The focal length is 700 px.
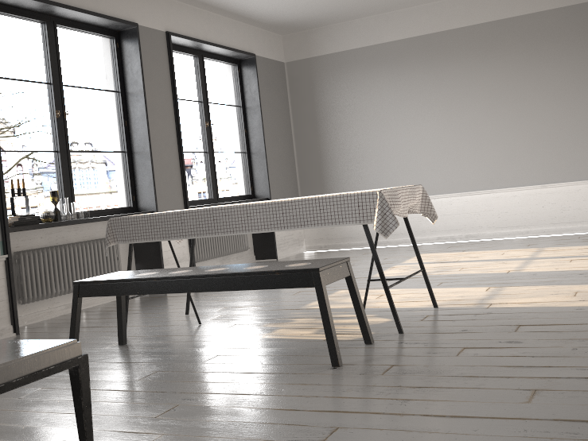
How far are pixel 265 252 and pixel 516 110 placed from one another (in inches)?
139

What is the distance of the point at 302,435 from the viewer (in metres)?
2.42

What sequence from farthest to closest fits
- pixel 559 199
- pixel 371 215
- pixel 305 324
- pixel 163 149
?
pixel 559 199 → pixel 163 149 → pixel 305 324 → pixel 371 215

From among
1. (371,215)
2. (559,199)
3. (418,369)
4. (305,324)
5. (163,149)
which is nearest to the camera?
(418,369)

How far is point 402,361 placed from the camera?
324 cm

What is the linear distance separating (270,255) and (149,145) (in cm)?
268

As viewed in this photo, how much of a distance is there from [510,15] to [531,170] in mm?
1867

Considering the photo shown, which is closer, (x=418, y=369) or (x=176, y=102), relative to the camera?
(x=418, y=369)

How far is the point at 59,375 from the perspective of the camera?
376cm

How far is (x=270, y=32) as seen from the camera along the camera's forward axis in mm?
9309

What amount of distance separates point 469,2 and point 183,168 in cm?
408

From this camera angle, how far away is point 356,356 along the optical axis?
3.44 meters

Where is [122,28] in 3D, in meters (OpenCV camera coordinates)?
(-1.66, -1.86, 6.74)

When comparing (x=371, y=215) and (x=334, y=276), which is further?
(x=371, y=215)

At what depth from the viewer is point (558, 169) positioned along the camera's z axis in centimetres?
815

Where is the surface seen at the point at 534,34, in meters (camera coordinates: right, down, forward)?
(2.83, -2.19, 8.14)

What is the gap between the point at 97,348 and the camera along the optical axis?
14.4 feet

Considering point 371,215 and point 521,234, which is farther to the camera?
point 521,234

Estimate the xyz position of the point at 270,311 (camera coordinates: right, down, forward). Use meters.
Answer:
(-0.16, 0.65, 5.03)

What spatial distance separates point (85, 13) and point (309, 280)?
3.97 m

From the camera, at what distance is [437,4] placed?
8.61 metres

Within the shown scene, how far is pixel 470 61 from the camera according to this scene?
334 inches

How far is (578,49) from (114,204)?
4713cm
